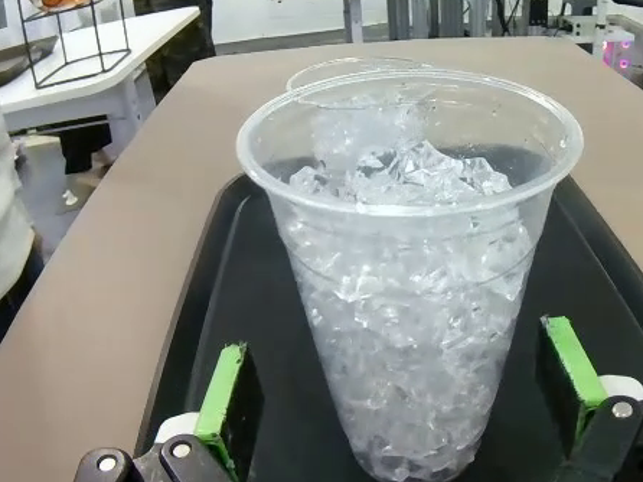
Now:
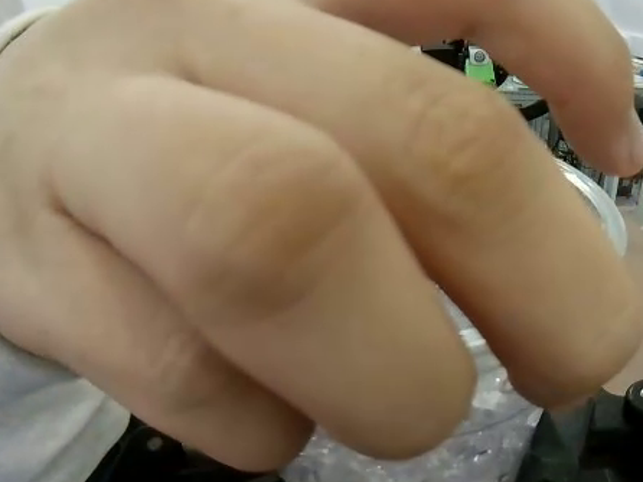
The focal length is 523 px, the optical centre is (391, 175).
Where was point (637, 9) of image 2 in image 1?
out of view
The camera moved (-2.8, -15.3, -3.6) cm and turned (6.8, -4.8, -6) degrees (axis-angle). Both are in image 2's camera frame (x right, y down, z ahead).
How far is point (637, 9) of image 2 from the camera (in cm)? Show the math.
Same point in image 1: out of view, so can't triangulate
Depth: about 204.1 cm
